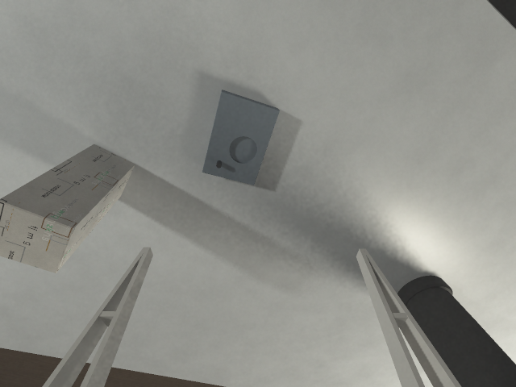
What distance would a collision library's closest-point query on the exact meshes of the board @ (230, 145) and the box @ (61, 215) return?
0.076 metres.
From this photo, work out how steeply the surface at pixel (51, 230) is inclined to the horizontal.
0 degrees.
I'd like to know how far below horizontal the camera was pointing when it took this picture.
62 degrees.
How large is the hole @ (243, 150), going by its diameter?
0.031 metres.
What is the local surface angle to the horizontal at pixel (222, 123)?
0 degrees.
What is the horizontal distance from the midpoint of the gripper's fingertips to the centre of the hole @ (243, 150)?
0.009 metres.
